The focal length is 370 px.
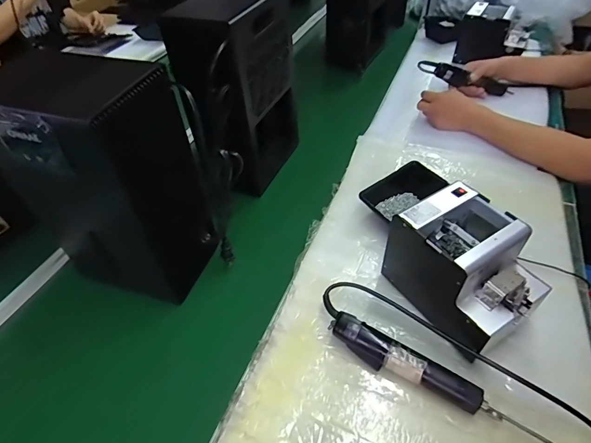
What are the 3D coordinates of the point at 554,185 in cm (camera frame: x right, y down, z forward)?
(51.7, -7.2, 73.8)

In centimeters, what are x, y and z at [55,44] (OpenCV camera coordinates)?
(-102.7, -76.0, 158.6)

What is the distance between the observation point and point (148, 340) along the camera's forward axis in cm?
76.6

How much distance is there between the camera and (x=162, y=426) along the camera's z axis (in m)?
0.721

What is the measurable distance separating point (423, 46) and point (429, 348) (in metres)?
1.085

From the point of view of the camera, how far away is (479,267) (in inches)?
17.40

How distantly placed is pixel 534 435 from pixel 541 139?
563 mm

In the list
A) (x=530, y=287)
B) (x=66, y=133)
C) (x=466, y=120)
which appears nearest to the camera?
(x=66, y=133)

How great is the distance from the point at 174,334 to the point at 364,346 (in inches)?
17.95

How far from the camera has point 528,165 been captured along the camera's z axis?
0.770 metres

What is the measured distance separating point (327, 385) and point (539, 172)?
626mm

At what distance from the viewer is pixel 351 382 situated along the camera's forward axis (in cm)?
48.7

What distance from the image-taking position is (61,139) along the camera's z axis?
0.391 metres

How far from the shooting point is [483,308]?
1.552 feet

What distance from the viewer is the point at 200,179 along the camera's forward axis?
57.1 cm

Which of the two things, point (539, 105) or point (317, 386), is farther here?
point (539, 105)

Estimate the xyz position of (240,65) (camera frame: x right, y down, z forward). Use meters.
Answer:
(-0.088, -0.251, 0.594)

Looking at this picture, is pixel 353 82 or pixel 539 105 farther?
pixel 353 82

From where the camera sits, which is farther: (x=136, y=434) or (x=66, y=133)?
(x=136, y=434)

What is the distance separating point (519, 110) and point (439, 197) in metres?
0.705

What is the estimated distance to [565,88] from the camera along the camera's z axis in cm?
98.7

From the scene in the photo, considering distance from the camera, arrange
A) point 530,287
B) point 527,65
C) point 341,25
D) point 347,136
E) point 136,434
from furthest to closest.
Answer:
point 347,136 → point 341,25 → point 527,65 → point 136,434 → point 530,287

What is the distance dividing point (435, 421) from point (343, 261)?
264 millimetres
